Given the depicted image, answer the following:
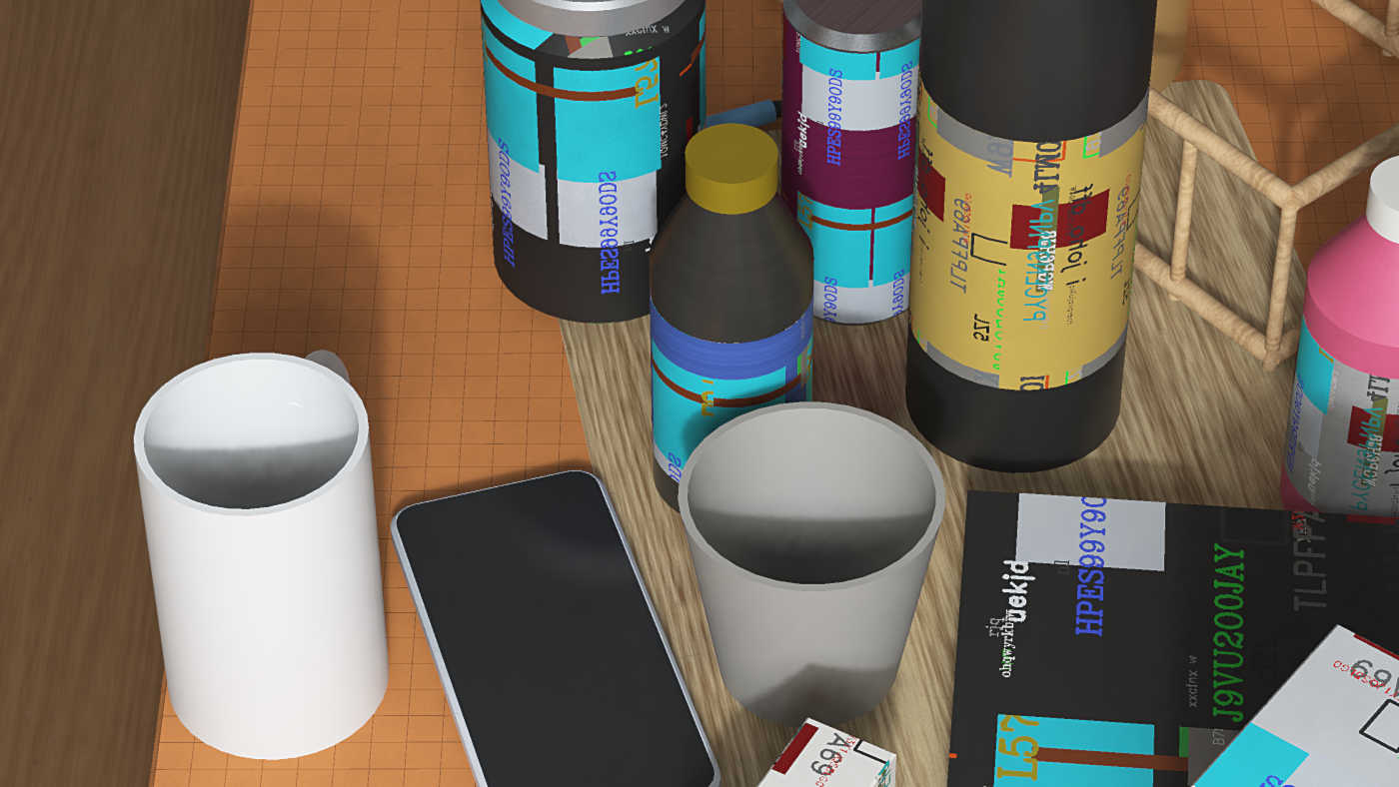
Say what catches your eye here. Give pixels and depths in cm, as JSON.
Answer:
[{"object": "cup", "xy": [810, 528], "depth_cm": 136.6}, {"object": "can", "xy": [851, 149], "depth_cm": 141.9}]

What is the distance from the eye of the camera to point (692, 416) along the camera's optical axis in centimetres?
137.7

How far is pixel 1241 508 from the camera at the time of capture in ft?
4.501

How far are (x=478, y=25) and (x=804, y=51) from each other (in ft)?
0.800

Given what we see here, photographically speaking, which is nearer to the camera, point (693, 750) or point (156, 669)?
point (693, 750)

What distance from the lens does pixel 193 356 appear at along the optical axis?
8.179 ft

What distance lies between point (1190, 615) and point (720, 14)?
0.384 metres

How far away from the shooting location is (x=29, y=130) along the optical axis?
2.647 meters

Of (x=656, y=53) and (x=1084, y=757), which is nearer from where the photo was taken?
(x=1084, y=757)

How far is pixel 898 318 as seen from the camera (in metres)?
1.485

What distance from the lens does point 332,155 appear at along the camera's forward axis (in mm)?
1553

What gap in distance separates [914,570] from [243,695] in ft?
0.715

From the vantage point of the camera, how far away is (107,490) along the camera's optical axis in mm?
2410

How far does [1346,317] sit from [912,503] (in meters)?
0.153

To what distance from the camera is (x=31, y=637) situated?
7.631 feet

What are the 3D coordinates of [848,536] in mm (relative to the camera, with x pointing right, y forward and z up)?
(49, 1364, -47)

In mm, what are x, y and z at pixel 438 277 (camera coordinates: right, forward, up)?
(-95, 1503, 42)
